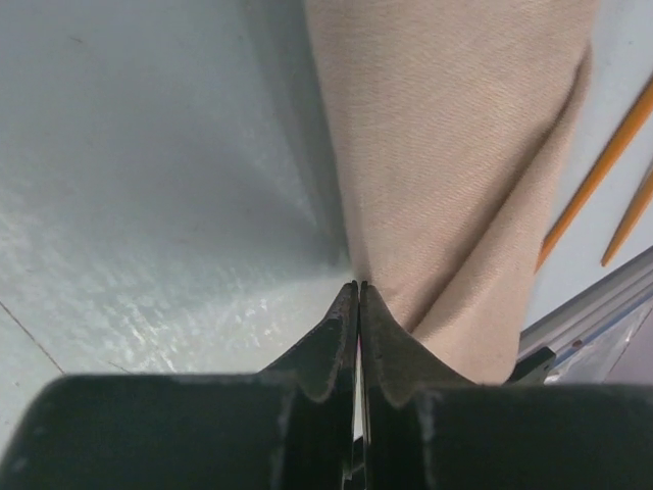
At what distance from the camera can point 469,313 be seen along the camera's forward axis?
0.550ft

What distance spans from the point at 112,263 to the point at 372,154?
7.0 cm

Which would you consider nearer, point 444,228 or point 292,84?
point 292,84

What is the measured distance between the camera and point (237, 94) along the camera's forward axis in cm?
10.2

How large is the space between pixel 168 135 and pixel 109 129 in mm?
12

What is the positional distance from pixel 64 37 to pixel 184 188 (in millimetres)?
38

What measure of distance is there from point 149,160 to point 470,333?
13.8 centimetres

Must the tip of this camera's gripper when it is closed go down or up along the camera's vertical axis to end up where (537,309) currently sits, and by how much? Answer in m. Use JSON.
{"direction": "down", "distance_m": 0.026}

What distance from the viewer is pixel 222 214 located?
119mm

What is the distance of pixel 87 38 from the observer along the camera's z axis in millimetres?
83

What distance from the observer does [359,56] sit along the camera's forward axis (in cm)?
9.5

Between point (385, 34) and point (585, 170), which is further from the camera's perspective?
point (585, 170)

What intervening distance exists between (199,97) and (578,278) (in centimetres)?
27.7

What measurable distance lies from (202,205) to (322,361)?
5.3cm

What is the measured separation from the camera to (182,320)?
0.433 ft

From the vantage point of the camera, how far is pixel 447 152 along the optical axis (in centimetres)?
12.5

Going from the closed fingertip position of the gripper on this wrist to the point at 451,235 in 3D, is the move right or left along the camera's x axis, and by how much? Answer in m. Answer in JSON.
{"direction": "right", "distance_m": 0.032}

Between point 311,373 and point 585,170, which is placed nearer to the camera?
point 311,373

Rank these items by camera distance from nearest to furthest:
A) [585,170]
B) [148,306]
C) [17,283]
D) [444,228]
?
[17,283] → [148,306] → [444,228] → [585,170]

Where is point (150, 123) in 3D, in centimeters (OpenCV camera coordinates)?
(-3.7, -2.6, 9.7)

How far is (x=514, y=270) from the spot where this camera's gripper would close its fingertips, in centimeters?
6.8

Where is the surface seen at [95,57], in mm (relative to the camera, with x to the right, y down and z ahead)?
(-43, -35, 85)

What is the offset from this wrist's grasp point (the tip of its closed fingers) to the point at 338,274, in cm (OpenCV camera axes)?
(-0.7, -0.7, 0.7)

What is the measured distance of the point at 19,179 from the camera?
0.091 meters

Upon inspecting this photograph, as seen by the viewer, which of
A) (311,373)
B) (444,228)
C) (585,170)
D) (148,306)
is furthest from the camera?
(585,170)

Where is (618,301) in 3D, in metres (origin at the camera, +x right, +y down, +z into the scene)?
(0.264, 0.051, 0.374)

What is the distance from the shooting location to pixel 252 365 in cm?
16.1
